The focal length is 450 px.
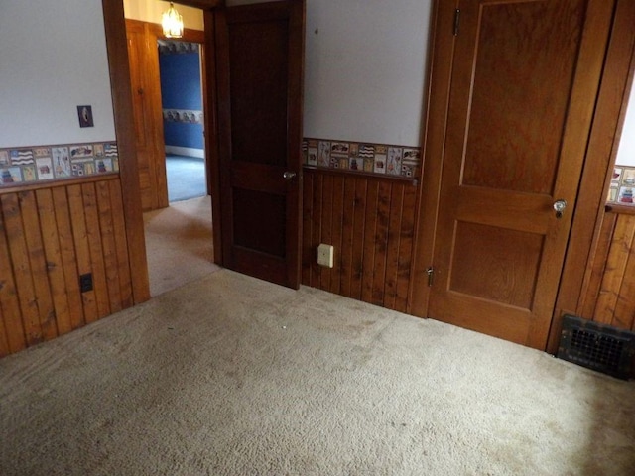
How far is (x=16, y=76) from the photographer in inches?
84.0

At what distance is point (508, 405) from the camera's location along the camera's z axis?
205cm

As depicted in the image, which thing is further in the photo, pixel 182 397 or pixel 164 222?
pixel 164 222

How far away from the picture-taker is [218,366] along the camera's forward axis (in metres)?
2.28

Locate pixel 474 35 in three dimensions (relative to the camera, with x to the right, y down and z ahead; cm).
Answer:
(81, -104, 231)

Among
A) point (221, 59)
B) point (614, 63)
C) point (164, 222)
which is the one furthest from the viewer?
point (164, 222)

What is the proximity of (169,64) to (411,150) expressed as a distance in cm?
753

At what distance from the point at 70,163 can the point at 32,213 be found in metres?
0.33

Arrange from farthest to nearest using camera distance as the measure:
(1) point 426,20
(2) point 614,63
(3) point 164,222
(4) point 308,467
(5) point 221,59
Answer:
(3) point 164,222, (5) point 221,59, (1) point 426,20, (2) point 614,63, (4) point 308,467

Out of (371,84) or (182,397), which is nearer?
(182,397)

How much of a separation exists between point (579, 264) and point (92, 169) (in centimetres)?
264

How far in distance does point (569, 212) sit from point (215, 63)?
243 centimetres

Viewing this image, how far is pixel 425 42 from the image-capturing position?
2453 mm

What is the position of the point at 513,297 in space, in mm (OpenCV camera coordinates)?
(1100, 337, 2525)

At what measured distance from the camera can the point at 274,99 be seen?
297 centimetres

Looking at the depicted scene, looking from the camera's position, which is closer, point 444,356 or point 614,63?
point 614,63

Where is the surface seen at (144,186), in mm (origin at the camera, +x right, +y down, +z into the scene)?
(-1953, -577, 5074)

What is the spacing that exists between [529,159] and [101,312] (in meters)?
2.57

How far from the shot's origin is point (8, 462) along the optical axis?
1652 millimetres

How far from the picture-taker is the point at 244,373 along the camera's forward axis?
2230 mm

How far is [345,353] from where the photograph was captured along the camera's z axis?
2.43 metres

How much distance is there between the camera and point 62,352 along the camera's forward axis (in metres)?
2.36

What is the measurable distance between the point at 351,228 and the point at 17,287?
6.26 feet
